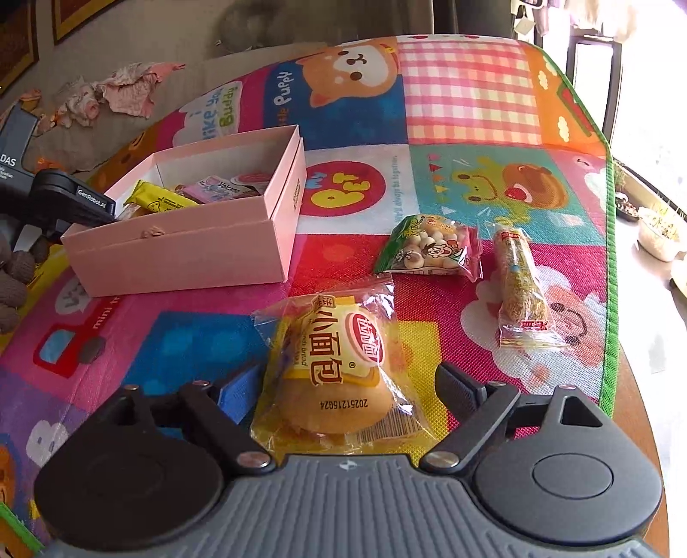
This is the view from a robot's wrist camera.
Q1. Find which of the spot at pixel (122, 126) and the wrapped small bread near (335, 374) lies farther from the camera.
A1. The spot at pixel (122, 126).

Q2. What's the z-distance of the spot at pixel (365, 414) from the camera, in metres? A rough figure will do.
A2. 0.13 m.

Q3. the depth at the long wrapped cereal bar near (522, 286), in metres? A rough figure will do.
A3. 0.18 m.

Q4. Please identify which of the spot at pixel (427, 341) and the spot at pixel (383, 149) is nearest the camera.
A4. The spot at pixel (427, 341).

